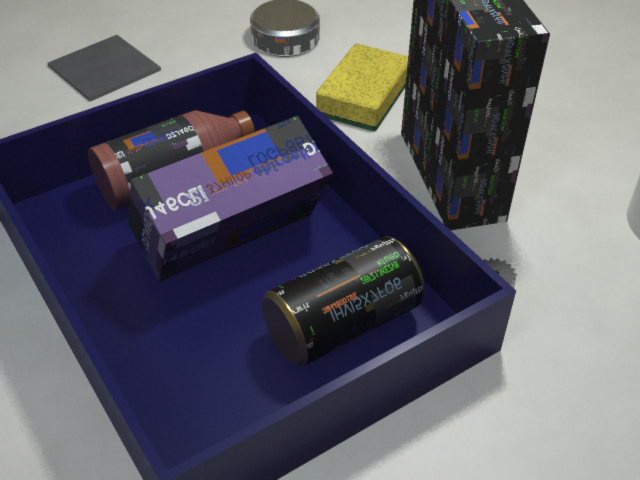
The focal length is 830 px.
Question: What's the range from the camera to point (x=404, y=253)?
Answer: It's 26.6 inches away.

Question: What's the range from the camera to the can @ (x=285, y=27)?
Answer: It's 38.8 inches away.

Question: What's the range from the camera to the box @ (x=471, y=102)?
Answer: It's 27.0 inches away.

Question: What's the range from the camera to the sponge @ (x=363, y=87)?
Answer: It's 35.6 inches away.

